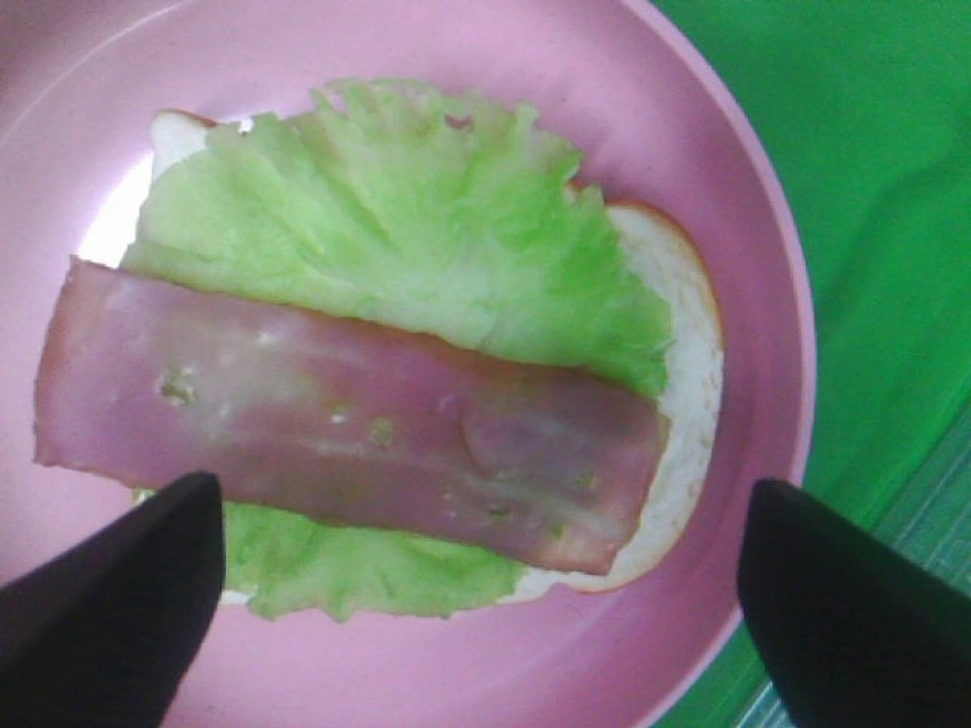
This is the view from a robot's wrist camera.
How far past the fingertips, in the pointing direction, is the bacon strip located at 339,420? Looks like 3.7cm.
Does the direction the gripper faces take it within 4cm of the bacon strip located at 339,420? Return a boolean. true
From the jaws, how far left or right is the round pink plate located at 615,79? About 3.0cm right.
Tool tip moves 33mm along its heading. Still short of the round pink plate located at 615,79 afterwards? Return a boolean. true
